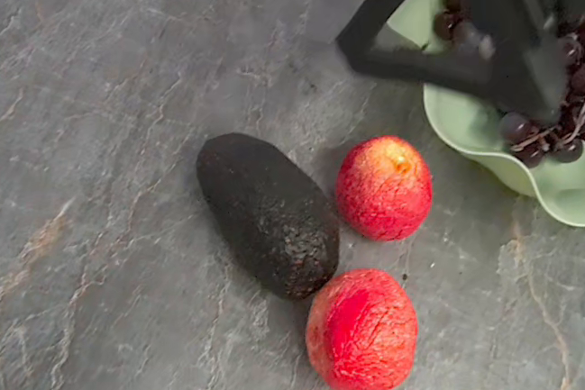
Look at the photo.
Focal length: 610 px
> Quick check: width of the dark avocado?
51 mm
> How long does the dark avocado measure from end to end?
91 mm
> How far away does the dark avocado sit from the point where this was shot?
291 mm
